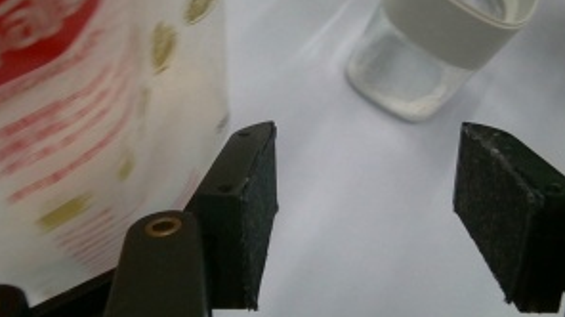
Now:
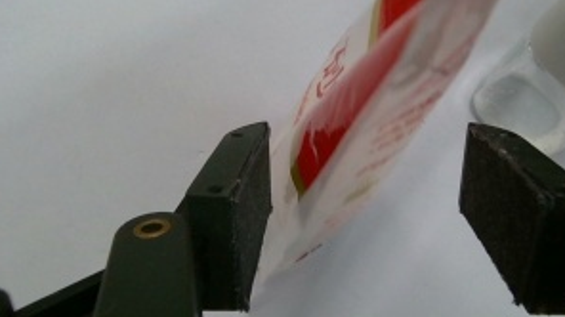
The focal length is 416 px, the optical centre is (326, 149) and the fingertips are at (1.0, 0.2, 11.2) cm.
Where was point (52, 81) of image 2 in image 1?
out of view
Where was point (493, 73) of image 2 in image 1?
[363, 37]
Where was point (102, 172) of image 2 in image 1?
out of view
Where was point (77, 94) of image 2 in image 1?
out of view
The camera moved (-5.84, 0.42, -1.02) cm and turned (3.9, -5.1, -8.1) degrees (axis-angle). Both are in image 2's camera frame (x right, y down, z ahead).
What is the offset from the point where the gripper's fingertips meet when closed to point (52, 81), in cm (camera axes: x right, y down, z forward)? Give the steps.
In image 1: out of view, so can't triangulate
Estimated depth ≈ 23.0 cm
Right of the camera ≈ -15.3 cm
Down from the camera ≈ -3.8 cm
From the fingertips = (right, down, depth) - fingertips = (-15.3, -3.8, 23.0) - (1.0, 0.2, 11.2) = (-16.3, -4.0, 11.8) cm
Is that point where the fingertips would close? no
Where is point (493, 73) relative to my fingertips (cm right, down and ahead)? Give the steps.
In image 1: (363, 37)
Lens distortion: small
With the camera's turn undone = (363, 37) rotated by (-3.9, 5.1, 8.1) degrees = (413, 74)
Shift in x = 413 - 493 = -80 px
Pixels from centre = 413 - 326 = 87 px
Depth = (focal length · move right - pixels from centre · move ahead) / shift = (416 · (-5.84) - 87 · (-1.02)) / (-80) = (-2429.44 - (-88.74)) / (-80) = -2340.7 / (-80) = 29.3 cm
Right of the camera = (x - centre x) · depth / focal length = (493 - 326) · 29.3 / 416 = 11.8 cm
Down from the camera = (y - centre y) · depth / focal length = (73 - 149) · 29.3 / 416 = -5.4 cm
From the fingertips = (right, down, depth) - fingertips = (11.8, -5.4, 29.3) - (1.0, 0.2, 11.2) = (10.8, -5.6, 18.1) cm
Is that point where the fingertips would close? no
